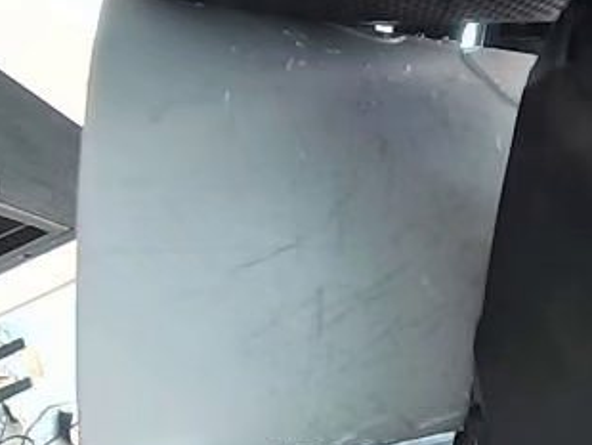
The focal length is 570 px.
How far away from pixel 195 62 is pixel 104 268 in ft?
0.094

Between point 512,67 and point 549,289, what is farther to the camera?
point 512,67

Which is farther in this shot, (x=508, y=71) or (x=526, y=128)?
(x=508, y=71)

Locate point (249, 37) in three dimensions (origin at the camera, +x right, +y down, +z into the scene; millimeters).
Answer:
(-6, -26, 79)

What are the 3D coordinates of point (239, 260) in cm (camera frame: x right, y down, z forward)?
(-0.7, 0.5, 7.6)

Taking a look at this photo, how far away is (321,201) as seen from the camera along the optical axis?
77 mm

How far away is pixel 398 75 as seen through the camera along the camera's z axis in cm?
8.0

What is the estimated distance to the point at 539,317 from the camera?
0.199ft

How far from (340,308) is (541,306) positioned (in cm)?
2.7

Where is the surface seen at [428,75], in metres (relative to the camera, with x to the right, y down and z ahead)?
(0.020, -0.022, 0.081)

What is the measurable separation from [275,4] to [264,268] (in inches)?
1.42

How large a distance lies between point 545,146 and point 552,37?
1.2 cm

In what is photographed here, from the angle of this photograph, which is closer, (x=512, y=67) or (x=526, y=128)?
(x=526, y=128)

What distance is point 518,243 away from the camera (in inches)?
2.48

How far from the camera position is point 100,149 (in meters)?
0.074

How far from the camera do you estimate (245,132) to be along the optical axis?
7.7 centimetres

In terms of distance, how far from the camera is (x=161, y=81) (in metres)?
0.076

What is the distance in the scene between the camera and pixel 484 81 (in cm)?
8.2

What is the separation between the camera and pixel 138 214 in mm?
74

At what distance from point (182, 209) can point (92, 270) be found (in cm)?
1.2

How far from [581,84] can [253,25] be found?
0.047m
